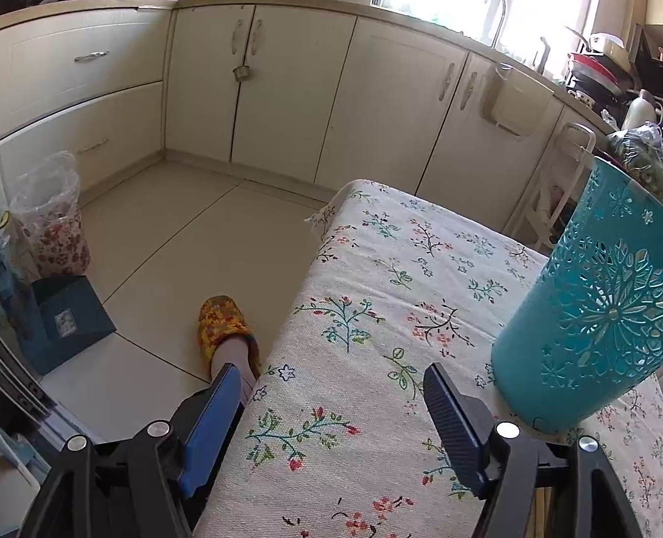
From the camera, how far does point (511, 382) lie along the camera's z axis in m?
0.17

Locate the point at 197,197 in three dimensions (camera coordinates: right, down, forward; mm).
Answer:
(-495, -273, 1046)

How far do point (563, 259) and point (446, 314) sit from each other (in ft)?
0.34

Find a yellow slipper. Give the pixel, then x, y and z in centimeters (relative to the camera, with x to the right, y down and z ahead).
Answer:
[223,328], at (-21.4, 11.7, 57.5)

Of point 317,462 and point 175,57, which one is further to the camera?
point 175,57

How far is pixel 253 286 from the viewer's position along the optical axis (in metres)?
0.79

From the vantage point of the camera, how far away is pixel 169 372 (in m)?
0.55

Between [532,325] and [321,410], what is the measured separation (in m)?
0.14

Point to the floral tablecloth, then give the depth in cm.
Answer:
(358, 413), 14.4 cm

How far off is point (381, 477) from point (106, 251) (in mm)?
953

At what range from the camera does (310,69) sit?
2.888 ft

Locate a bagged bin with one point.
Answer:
[54,219]

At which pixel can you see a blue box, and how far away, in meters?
(69, 318), 0.535 meters

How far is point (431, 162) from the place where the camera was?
3.213 ft

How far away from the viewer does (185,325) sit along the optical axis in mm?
643

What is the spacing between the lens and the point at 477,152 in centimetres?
90.4

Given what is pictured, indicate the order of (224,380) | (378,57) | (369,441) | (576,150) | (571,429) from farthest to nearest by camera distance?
(378,57) > (576,150) > (571,429) > (369,441) > (224,380)

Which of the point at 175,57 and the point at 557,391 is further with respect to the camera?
the point at 175,57

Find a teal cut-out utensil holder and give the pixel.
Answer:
(616,304)

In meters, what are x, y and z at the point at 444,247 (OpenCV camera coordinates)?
(0.114, -0.023, 0.297)

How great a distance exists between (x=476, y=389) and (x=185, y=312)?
66.5 cm

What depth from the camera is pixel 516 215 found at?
3.173 feet
